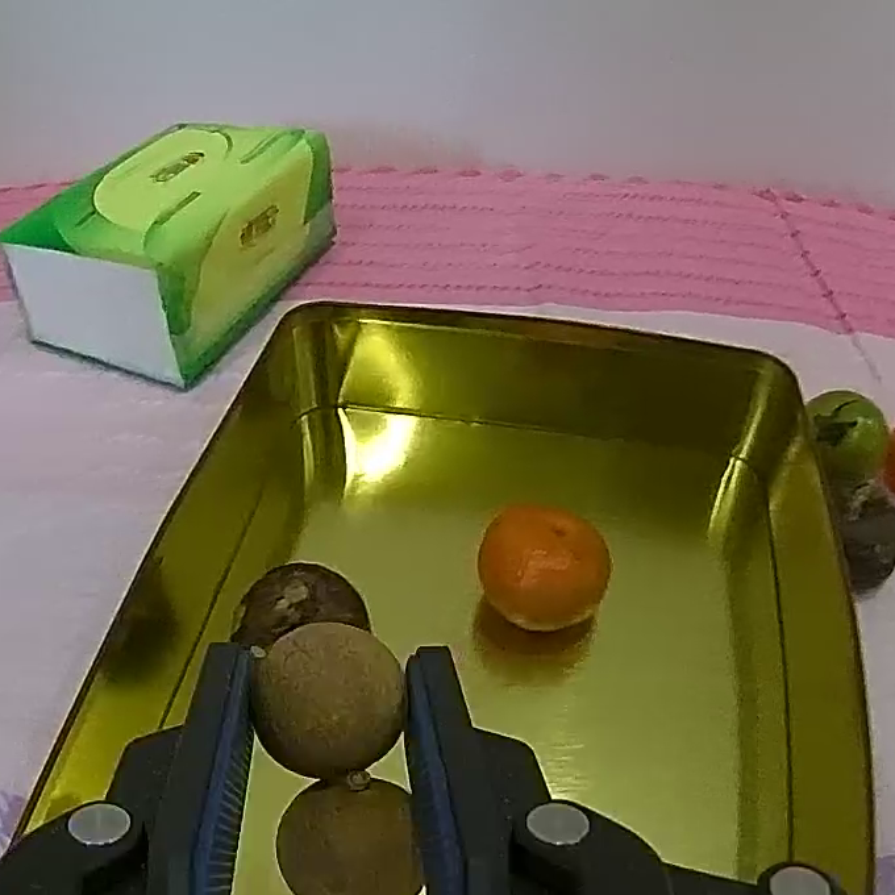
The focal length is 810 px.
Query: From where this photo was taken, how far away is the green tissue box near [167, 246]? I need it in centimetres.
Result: Estimated at 29.3 cm.
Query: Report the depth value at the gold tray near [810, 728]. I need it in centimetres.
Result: 17.7 cm, roughly.
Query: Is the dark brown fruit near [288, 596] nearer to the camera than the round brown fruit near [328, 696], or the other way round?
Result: Should be the round brown fruit.
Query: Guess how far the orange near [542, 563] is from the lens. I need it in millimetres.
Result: Roughly 211 mm from the viewpoint.
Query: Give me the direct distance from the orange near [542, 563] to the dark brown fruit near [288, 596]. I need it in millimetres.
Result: Roughly 68 mm.
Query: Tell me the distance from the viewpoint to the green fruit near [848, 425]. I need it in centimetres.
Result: Approximately 23.6 cm.
